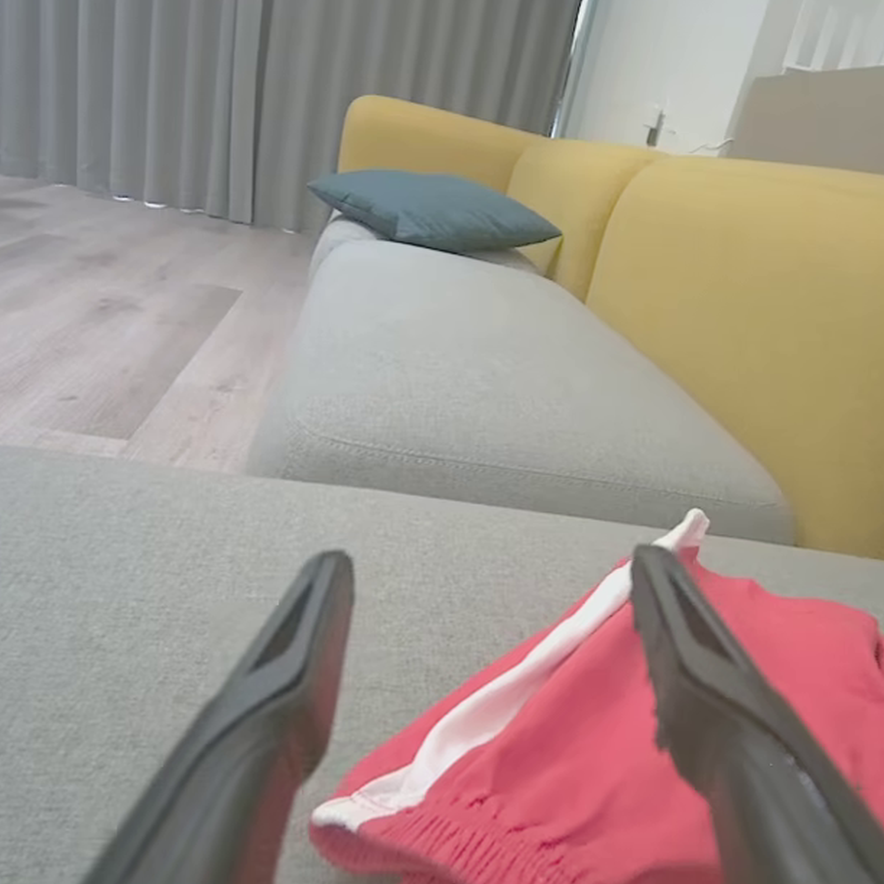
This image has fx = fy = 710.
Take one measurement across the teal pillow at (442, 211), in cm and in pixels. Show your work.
Actual size: about 64.8 cm
Endpoints: (309, 187), (559, 233)
Apparent size = sqrt((559 - 309)^2 + (233 - 187)^2) = 254 px
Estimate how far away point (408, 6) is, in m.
3.15
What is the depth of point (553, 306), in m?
1.27
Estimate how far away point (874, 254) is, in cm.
75.7
